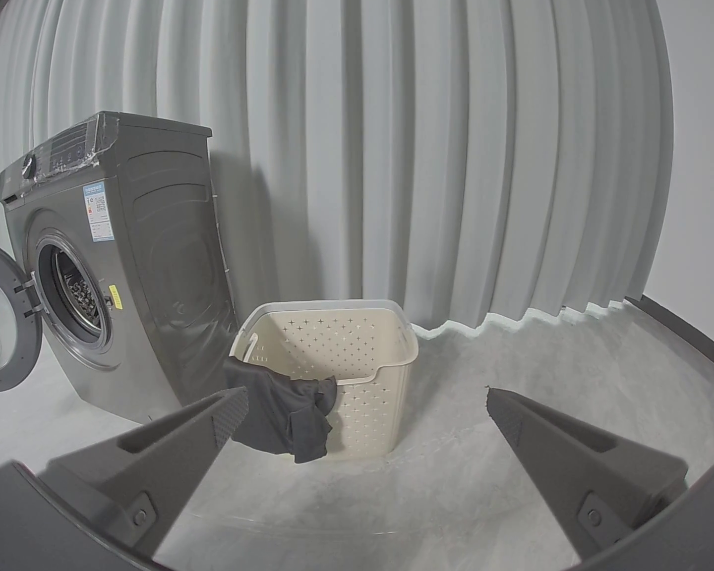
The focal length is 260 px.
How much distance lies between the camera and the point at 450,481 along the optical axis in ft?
1.78

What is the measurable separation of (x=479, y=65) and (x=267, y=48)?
2.469 ft

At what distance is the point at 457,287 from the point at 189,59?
1.43m

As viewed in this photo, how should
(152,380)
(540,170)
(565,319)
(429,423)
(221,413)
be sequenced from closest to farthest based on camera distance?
(221,413) < (152,380) < (429,423) < (540,170) < (565,319)

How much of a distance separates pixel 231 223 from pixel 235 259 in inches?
5.60

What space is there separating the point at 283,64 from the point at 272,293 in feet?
2.85

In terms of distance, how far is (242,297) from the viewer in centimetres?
101.9

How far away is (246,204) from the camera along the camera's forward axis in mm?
917

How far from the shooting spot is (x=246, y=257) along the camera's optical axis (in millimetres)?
981

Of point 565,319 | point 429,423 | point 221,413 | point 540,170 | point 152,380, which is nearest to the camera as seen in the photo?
point 221,413

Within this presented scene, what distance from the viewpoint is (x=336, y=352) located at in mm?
748

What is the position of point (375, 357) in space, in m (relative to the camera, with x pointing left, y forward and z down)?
(-0.055, 0.758, 0.215)

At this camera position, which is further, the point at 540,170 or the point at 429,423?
the point at 540,170

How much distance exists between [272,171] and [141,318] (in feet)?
2.02

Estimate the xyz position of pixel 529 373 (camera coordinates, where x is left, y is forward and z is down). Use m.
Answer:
(-0.648, 0.842, 0.347)

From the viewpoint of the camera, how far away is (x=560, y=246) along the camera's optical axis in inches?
37.99

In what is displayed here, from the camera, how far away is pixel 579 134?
0.72 metres

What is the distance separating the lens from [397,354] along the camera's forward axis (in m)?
0.67

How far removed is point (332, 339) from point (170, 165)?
623 millimetres

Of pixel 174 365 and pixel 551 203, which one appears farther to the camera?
pixel 551 203

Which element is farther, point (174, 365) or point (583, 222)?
point (583, 222)

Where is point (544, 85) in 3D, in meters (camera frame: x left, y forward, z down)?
(-0.712, 0.658, -0.739)

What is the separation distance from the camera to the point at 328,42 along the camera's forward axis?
63.4 centimetres
